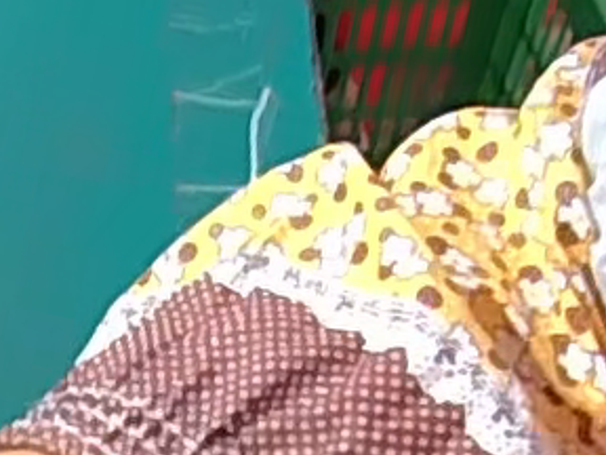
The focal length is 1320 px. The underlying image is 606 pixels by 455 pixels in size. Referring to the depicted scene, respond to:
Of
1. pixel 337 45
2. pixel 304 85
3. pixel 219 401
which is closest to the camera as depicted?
pixel 219 401

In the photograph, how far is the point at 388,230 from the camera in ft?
0.960

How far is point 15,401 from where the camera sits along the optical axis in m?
0.368

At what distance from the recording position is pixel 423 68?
111.6cm

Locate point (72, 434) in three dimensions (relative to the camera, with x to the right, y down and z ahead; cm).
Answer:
(-4.7, 4.3, 26.7)

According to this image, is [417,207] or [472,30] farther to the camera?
[472,30]

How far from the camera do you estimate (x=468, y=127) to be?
340 mm

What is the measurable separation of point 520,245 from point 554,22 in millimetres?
725

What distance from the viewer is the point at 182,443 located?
263 millimetres

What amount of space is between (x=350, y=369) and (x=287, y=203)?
63mm

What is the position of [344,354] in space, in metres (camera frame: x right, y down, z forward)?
(0.008, 0.026, 0.274)

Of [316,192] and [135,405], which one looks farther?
[316,192]

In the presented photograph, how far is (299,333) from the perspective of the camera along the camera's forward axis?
0.922ft

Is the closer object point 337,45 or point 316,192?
point 316,192

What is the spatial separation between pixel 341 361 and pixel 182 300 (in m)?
0.047

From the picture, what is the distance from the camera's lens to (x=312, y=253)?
0.304 meters

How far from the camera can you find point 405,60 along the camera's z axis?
1105 mm

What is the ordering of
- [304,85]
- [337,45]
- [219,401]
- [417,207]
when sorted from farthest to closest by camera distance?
[337,45] > [304,85] > [417,207] > [219,401]

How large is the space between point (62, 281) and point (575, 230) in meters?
0.160

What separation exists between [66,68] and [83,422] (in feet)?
0.638

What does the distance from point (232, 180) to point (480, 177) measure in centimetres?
10.6

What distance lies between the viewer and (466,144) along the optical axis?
13.26 inches

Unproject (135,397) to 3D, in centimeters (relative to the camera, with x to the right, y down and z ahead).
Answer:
(-3.5, 3.5, 27.3)
